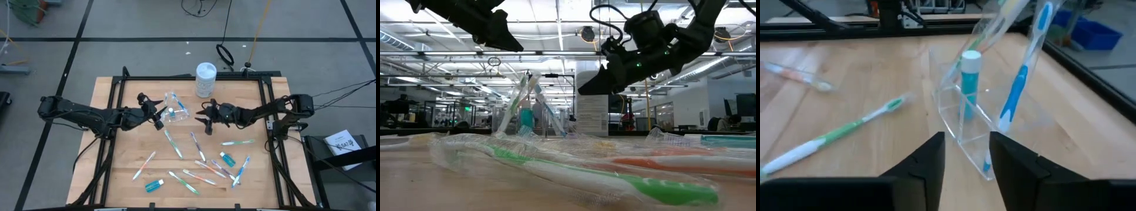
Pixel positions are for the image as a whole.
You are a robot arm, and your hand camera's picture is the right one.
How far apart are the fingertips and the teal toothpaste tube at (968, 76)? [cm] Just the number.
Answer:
13.0
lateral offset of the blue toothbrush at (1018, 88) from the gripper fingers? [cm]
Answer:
right by 6.1
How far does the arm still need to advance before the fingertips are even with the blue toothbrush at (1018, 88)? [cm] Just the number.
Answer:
9.4
